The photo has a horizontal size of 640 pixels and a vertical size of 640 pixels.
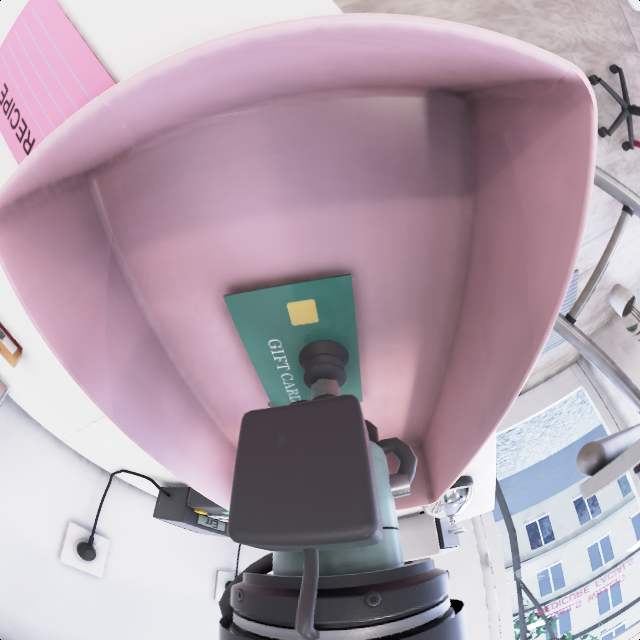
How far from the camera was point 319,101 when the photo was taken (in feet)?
0.23

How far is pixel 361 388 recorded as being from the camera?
0.491 ft

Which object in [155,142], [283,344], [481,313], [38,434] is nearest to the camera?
[155,142]

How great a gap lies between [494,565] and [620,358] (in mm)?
1597

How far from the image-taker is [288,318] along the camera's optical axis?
11.8cm

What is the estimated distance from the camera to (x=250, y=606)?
35 mm

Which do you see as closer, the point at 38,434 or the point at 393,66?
the point at 393,66

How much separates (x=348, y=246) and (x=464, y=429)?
4.13 inches

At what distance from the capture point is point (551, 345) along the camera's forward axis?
1.34 metres

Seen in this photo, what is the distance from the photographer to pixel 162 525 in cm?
38.4

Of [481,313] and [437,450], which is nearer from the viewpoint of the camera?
[481,313]

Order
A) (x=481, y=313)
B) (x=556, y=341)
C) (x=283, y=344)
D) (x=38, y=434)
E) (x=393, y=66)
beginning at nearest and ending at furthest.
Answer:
(x=393, y=66), (x=481, y=313), (x=283, y=344), (x=38, y=434), (x=556, y=341)

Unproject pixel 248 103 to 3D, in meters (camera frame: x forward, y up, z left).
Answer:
(0.067, 0.070, 0.023)

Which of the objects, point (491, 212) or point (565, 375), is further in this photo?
point (565, 375)

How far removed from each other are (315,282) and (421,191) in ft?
0.18

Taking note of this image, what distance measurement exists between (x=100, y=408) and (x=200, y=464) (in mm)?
87

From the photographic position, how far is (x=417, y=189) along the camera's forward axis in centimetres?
8.8

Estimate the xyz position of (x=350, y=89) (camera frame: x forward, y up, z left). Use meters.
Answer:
(0.065, 0.074, -0.010)

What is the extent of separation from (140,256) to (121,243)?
0.039ft

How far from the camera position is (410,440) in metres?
0.20

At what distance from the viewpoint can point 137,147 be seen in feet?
0.24

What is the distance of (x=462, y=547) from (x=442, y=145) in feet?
6.27

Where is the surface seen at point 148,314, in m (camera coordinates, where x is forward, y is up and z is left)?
(0.120, 0.003, 0.088)
